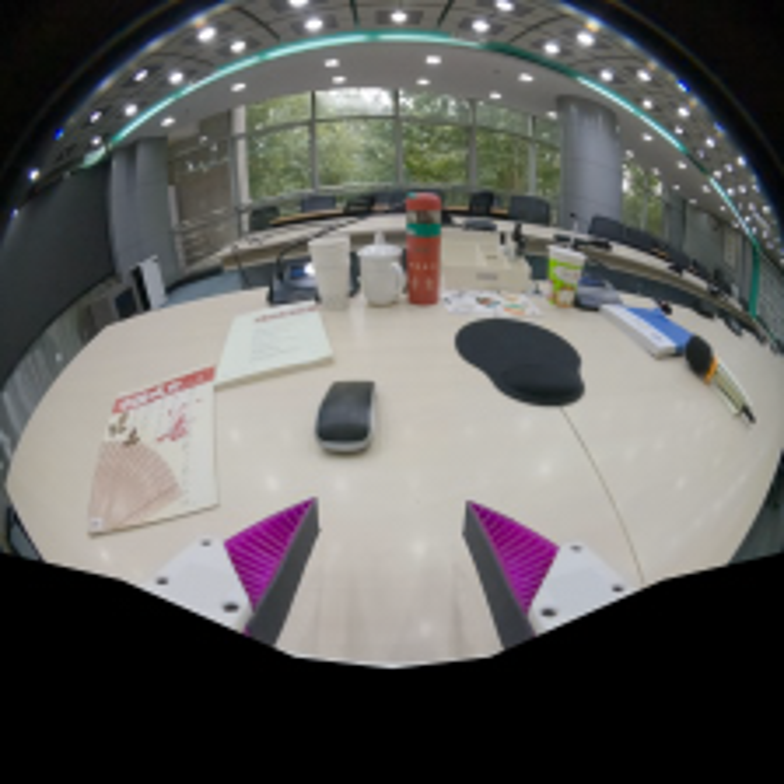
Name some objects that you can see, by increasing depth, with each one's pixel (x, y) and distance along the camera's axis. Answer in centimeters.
1. magazine with fan picture: [159, 446]; 29.6 cm
2. black mouse pad: [533, 365]; 39.5 cm
3. red bottle: [421, 211]; 48.4 cm
4. white notebook: [281, 337]; 48.6 cm
5. white paper cup: [330, 257]; 51.6 cm
6. green and white cup: [565, 264]; 52.3 cm
7. white mug: [383, 278]; 55.2 cm
8. beige box: [470, 260]; 67.4 cm
9. black office chair: [358, 204]; 242.1 cm
10. black office chair: [481, 204]; 260.1 cm
11. black office chair: [603, 229]; 260.9 cm
12. black office chair: [537, 211]; 262.2 cm
13. black office chair: [309, 204]; 369.4 cm
14. black office chair: [260, 218]; 393.6 cm

